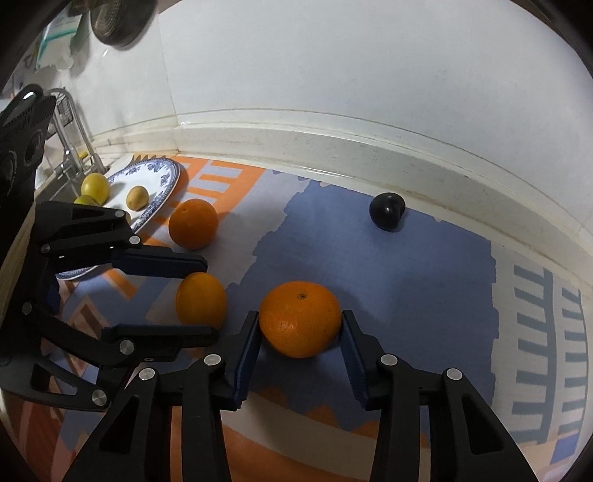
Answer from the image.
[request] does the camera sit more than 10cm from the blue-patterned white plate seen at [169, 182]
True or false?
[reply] true
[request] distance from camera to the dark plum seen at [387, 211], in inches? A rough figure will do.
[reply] Roughly 6in.
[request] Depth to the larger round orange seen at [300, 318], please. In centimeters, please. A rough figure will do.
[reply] I'd say 10cm.
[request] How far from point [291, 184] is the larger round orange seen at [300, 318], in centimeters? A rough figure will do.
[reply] About 15cm, straight-line.
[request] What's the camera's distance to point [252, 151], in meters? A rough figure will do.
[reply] Depth: 0.25m.
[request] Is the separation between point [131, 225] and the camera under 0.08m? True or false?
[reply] false
